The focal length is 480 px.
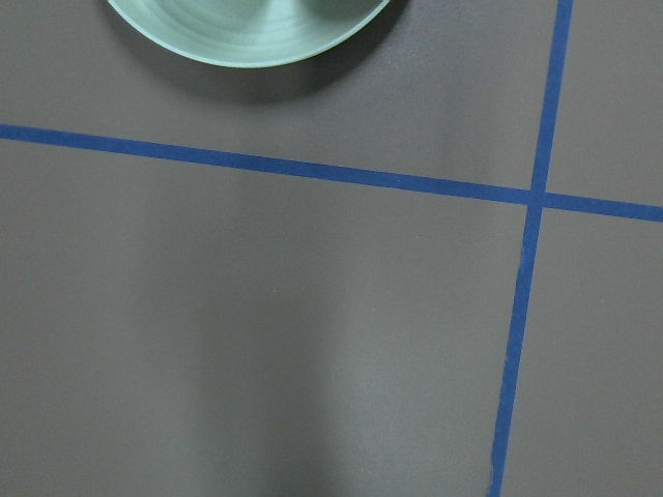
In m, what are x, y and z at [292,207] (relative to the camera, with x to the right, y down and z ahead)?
(-0.027, -0.027, 0.331)

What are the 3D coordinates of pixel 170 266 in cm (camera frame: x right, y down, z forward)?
(-11.3, 1.4, 33.4)

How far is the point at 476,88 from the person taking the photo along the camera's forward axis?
1.062 feet

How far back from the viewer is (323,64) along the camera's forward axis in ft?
1.07

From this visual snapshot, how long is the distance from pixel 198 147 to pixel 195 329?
12.7 cm

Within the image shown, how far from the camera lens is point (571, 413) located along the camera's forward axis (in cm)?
33.0

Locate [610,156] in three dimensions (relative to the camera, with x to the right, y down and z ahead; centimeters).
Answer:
(18.9, -6.1, 32.3)

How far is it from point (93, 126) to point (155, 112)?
0.04 metres

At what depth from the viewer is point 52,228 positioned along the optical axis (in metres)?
0.34

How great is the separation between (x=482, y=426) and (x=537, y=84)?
237 millimetres

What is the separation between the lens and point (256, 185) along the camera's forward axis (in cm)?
33.1

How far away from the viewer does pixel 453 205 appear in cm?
32.7

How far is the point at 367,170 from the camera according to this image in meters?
0.33

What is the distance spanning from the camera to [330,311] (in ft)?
1.09

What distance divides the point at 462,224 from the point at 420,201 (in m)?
0.03

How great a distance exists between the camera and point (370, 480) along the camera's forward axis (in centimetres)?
33.6

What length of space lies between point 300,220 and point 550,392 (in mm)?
210

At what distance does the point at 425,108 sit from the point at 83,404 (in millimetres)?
317
